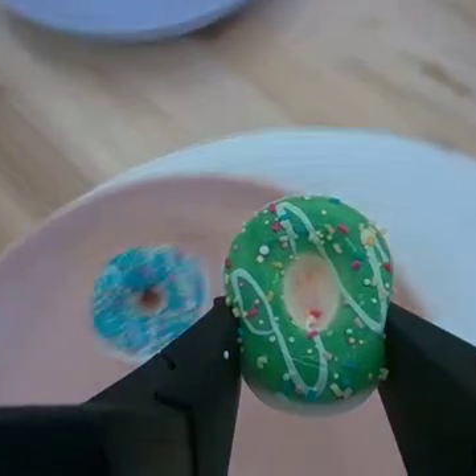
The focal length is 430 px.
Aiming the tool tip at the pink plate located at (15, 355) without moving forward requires 4.3 inches to the left and 1.8 inches down.
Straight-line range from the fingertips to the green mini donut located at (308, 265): 0.9 inches.
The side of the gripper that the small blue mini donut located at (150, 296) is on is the left.
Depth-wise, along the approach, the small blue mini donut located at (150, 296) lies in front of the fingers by 2.1 inches.
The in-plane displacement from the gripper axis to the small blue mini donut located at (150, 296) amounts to 2.1 inches to the left and 0.9 inches down.
